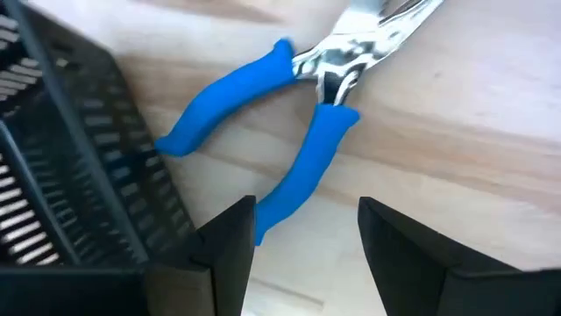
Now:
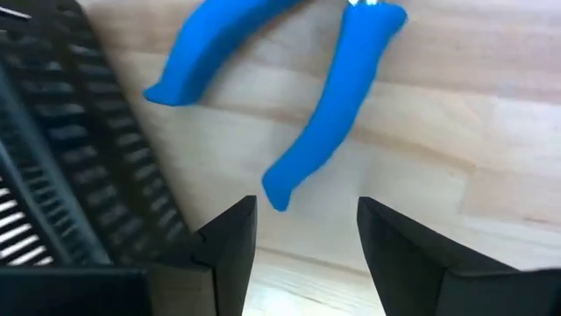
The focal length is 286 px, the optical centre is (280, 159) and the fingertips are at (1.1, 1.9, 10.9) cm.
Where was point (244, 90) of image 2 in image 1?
[234, 146]
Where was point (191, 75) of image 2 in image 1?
[196, 133]
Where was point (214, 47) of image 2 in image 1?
[216, 115]
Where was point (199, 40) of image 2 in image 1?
[207, 110]
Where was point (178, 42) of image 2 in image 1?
[189, 108]
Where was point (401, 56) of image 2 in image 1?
[358, 138]
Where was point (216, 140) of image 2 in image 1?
[211, 183]
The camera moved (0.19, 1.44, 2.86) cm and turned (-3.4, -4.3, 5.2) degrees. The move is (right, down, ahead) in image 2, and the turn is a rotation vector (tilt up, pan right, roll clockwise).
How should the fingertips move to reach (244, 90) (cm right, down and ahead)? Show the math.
In image 1: (234, 146)
Lens distortion: small
Without the rotation = (234, 146) rotated by (3.4, 4.3, -5.2) degrees = (254, 132)
Disparity in y = 132 - 90 = 42 px
Pixels from centre = 132 - 159 = -27 px
Depth = (focal length × move down - pixels from centre × move ahead) / disparity = (286 × 1.44 - (-27) × 2.86) / 42 = (411.84 - (-77.22)) / 42 = 489.06 / 42 = 11.6 cm
Right of the camera = (x - centre x) × depth / focal length = (244 - 280) × 11.6 / 286 = -1.5 cm
Down from the camera = (y - centre y) × depth / focal length = (90 - 159) × 11.6 / 286 = -2.8 cm
From the fingertips = (right, down, depth) - fingertips = (-1.5, -2.8, 11.6) - (1.1, 1.9, 10.9) = (-2.6, -4.7, 0.7) cm
If I closed now, would that point be between the fingertips? no
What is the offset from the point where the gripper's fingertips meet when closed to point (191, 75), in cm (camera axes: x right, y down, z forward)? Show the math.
In image 1: (196, 133)
Lens distortion: small
Without the rotation = (196, 133) rotated by (3.4, 4.3, -5.2) degrees = (216, 123)
Disparity in y = 123 - 75 = 48 px
Pixels from centre = 123 - 159 = -36 px
Depth = (focal length × move down - pixels from centre × move ahead) / disparity = (286 × 1.44 - (-36) × 2.86) / 48 = (411.84 - (-102.96)) / 48 = 514.8 / 48 = 10.7 cm
Right of the camera = (x - centre x) × depth / focal length = (191 - 280) × 10.7 / 286 = -3.3 cm
Down from the camera = (y - centre y) × depth / focal length = (75 - 159) × 10.7 / 286 = -3.1 cm
From the fingertips = (right, down, depth) - fingertips = (-3.3, -3.1, 10.7) - (1.1, 1.9, 10.9) = (-4.4, -5.0, -0.2) cm
If I closed now, would that point be between the fingertips? no
